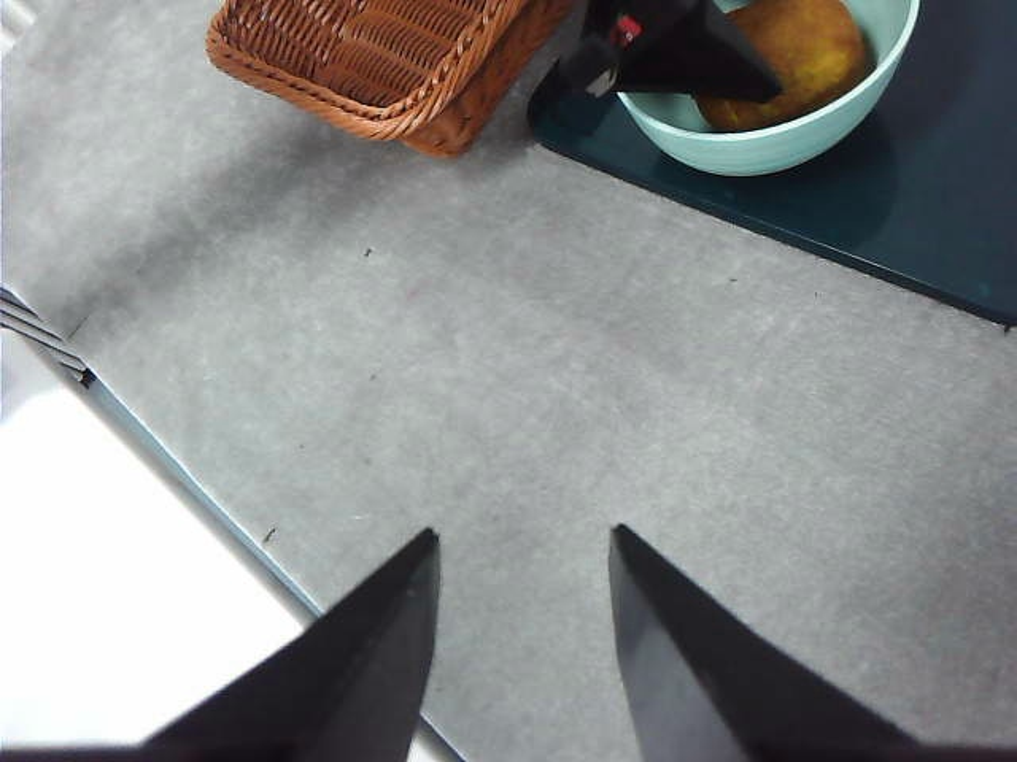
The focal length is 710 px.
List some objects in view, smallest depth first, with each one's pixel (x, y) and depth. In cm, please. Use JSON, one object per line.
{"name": "dark green tray", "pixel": [922, 197], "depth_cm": 29.5}
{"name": "light green bowl", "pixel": [674, 123], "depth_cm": 32.9}
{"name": "brown wicker basket", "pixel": [428, 75], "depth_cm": 41.7}

